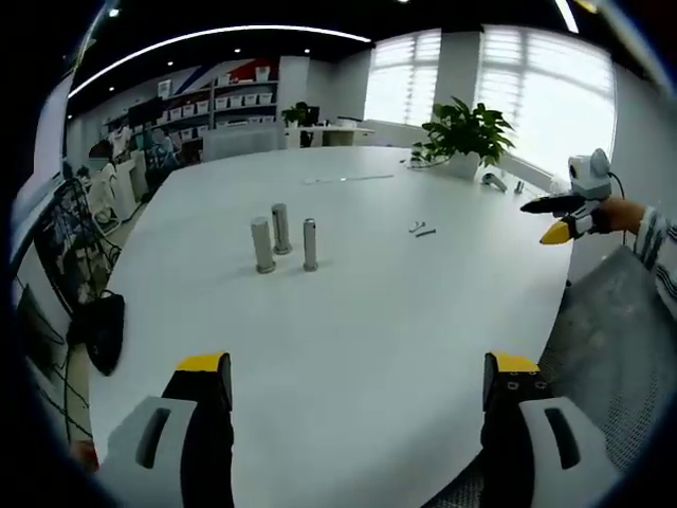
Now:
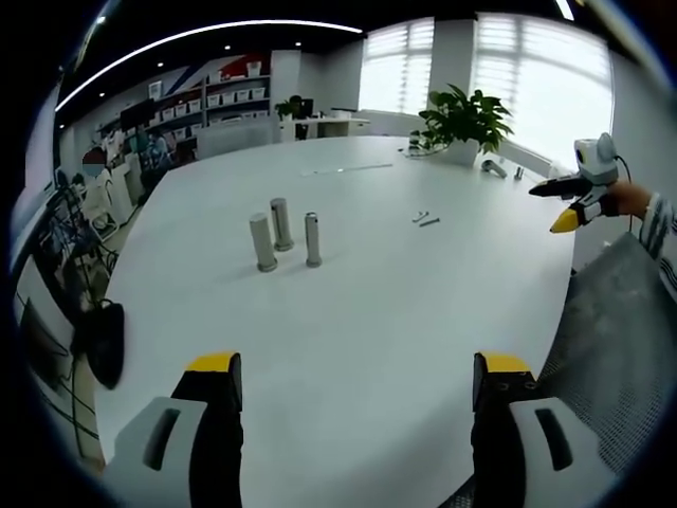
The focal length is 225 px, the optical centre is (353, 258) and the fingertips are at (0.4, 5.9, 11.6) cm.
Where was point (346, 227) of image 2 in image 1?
[344, 234]
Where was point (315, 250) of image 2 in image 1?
[312, 255]
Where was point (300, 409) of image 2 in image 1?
[291, 409]
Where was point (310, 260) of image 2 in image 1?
[307, 265]
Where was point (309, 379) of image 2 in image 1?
[301, 379]
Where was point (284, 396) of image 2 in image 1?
[275, 395]
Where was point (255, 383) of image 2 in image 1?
[249, 382]
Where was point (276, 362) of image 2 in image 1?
[269, 362]
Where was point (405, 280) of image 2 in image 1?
[400, 288]
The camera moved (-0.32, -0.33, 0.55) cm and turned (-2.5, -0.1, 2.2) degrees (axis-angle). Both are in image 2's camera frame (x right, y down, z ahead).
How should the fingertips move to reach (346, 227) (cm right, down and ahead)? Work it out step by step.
Same point in image 1: (344, 234)
Lens distortion: small
Corrected for the turn = (344, 234) rotated by (2.5, 0.1, -2.2) degrees = (343, 224)
Shift in x = 343 - 346 = -3 px, too small to triangulate
Depth by eye ~ 33.1 cm
Right of the camera = (x - centre x) * depth / focal length = (346 - 353) * 33.1 / 225 = -1.0 cm
Down from the camera = (y - centre y) * depth / focal length = (227 - 258) * 33.1 / 225 = -4.6 cm
From the fingertips = (right, down, depth) - fingertips = (-1.0, -4.6, 33.1) - (0.4, 5.9, 11.6) = (-1.4, -10.5, 21.5) cm
If I closed now, would that point be between the fingertips? no
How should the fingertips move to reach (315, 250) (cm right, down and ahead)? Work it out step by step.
Same point in image 1: (312, 255)
Lens distortion: small
Corrected for the turn = (312, 255) rotated by (2.5, 0.1, -2.2) degrees = (312, 247)
Shift in x = 312 - 315 = -3 px, too small to triangulate
Depth by eye ~ 24.3 cm
Right of the camera = (x - centre x) * depth / focal length = (315 - 353) * 24.3 / 225 = -4.1 cm
Down from the camera = (y - centre y) * depth / focal length = (250 - 258) * 24.3 / 225 = -0.9 cm
From the fingertips = (right, down, depth) - fingertips = (-4.1, -0.9, 24.3) - (0.4, 5.9, 11.6) = (-4.5, -6.8, 12.7) cm
If I closed now, would that point be between the fingertips? no
